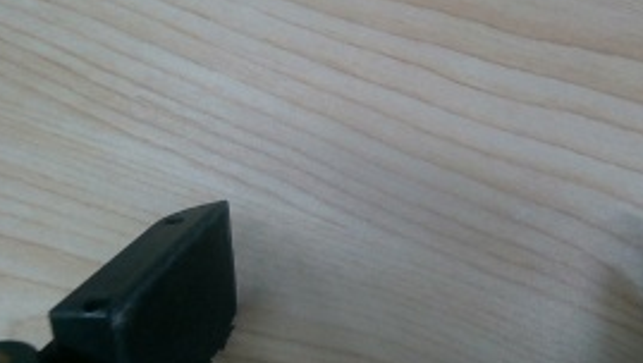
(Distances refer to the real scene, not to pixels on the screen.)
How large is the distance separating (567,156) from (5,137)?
0.431ft

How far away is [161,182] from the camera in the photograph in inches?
4.77

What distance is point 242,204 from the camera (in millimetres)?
116

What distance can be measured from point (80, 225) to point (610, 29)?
5.38 inches

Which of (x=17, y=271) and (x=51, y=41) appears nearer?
(x=17, y=271)

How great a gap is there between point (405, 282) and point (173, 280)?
1.86 inches

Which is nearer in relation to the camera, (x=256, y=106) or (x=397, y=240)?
(x=397, y=240)

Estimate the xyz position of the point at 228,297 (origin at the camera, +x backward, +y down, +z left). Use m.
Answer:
(-0.100, 0.022, 0.017)

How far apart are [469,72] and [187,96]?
0.07 metres

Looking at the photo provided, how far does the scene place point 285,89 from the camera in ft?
0.43

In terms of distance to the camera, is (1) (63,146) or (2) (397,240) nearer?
(2) (397,240)

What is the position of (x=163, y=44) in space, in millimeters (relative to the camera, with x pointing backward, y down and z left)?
(-143, -35, 40)

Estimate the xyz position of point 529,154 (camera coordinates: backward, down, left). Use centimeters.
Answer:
(-11.3, -0.6, -4.7)

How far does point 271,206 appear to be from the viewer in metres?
0.12

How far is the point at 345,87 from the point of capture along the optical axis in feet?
0.42

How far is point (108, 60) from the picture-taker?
14.2cm

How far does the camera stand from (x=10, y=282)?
0.379 feet

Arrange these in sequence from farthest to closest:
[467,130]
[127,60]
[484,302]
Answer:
[127,60]
[467,130]
[484,302]

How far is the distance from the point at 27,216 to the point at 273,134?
56 millimetres

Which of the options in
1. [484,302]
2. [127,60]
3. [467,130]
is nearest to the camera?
[484,302]

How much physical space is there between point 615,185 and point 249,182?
3.19 inches

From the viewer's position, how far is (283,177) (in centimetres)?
11.8

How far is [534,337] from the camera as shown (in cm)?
9.4
